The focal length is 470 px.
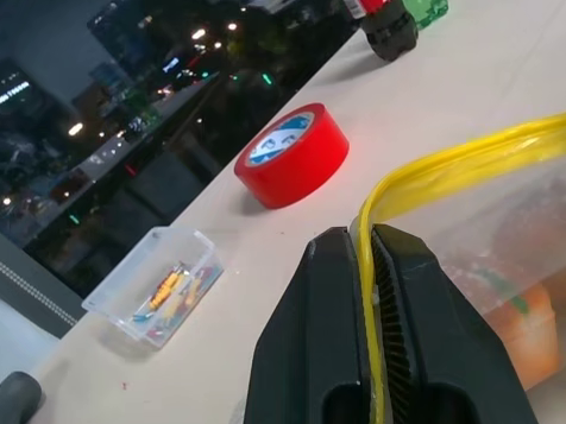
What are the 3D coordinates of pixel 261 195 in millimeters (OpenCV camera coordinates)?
(-19, -15, 441)

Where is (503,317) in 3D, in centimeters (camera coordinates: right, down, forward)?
(7.2, 3.5, 15.0)

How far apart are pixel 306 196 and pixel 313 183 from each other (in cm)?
1.4

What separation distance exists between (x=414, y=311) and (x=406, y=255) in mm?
13

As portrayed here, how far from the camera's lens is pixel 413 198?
10.3 centimetres

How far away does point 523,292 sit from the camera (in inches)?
5.70

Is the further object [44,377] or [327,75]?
[327,75]

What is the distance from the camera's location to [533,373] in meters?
0.151

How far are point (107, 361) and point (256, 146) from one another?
0.782 feet

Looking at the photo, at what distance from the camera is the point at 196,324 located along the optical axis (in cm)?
37.0

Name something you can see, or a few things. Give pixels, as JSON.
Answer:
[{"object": "clear plastic bag", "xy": [552, 247]}]

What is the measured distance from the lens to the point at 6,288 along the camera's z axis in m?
0.663

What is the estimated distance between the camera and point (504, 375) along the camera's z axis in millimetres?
60

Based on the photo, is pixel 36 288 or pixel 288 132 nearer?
pixel 288 132

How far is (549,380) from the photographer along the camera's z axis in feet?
0.547

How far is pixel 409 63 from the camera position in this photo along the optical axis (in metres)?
0.503

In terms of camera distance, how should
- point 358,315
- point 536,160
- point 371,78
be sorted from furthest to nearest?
1. point 371,78
2. point 536,160
3. point 358,315
